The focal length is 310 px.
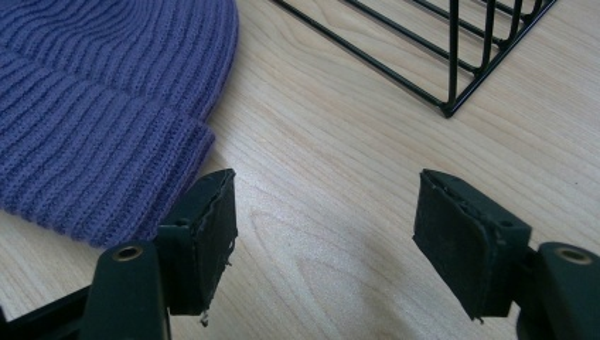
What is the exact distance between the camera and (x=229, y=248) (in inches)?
3.57

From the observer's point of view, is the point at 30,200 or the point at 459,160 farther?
the point at 459,160

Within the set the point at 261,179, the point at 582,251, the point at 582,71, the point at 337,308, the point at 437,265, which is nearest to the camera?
the point at 582,251

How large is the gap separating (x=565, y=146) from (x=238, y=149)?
0.160 m

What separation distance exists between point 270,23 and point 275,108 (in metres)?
0.066

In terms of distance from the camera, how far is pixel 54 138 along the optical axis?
0.325 feet

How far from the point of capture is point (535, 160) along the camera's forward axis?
14.6 centimetres

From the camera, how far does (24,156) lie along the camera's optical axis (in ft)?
0.317

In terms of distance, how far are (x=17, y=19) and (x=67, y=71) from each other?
3.21 inches

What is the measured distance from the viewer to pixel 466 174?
0.469 feet

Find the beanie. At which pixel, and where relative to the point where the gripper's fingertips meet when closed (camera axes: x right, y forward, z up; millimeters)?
[106, 106], offset (-74, -9, 28)

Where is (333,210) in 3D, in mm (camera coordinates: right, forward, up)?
(15, 135, -18)

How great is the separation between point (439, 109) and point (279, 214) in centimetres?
9.9

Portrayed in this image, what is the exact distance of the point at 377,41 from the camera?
0.182 meters

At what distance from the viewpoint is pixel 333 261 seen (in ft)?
0.412

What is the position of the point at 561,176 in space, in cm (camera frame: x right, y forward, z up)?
(12.2, 14.3, -0.3)

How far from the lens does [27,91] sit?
0.370 ft

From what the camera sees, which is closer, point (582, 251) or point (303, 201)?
point (582, 251)
